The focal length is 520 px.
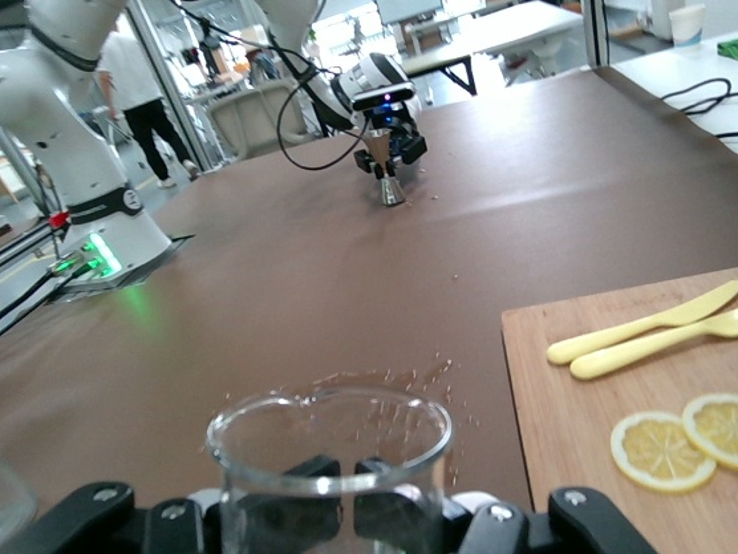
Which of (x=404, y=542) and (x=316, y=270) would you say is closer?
(x=404, y=542)

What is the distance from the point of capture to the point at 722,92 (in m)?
0.850

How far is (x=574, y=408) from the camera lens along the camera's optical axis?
352 millimetres

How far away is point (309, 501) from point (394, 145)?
0.810m

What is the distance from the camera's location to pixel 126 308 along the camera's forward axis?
825 mm

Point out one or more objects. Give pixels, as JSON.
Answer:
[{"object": "beaker", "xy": [320, 481]}]

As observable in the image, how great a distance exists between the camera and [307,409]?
6.54 inches

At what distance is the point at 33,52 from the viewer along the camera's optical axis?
81.7 centimetres

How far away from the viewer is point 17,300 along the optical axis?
98.6cm

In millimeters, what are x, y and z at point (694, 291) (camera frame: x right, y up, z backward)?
(273, -12, -417)

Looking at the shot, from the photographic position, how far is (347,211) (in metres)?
0.903

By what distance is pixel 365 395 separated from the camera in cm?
17.5

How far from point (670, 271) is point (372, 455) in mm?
437

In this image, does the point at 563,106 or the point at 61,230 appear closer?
the point at 61,230

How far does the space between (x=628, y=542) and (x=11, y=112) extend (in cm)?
95.9

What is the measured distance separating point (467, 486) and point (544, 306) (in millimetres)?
191

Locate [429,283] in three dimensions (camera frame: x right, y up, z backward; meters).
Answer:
(0.071, -0.008, -0.599)

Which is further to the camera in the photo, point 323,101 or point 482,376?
point 323,101
